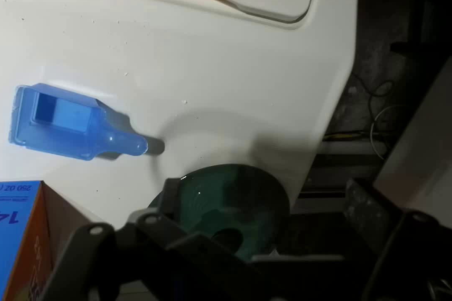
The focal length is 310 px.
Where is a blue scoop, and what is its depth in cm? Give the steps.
Position in the image: (77, 139)
Edge pixels: (73, 157), (88, 96)
Apparent span = sqrt((88 - 73)^2 + (157 - 96)^2) = 63 px
Actual span: about 6.7 cm
Depth = focal length * actual span / apparent span = 310 * 6.7 / 63 = 33.0 cm
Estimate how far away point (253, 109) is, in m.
0.383
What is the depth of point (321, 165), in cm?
157.1
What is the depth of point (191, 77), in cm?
34.6
